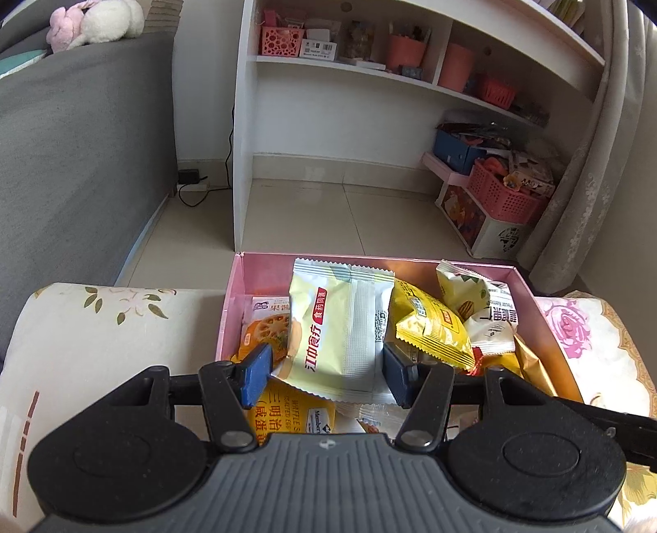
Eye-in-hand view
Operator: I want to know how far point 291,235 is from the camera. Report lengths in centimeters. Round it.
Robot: 83 centimeters
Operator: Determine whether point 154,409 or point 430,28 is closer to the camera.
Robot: point 154,409
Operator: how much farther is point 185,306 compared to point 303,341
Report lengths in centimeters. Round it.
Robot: 8 centimeters
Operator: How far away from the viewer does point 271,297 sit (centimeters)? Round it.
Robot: 24 centimeters
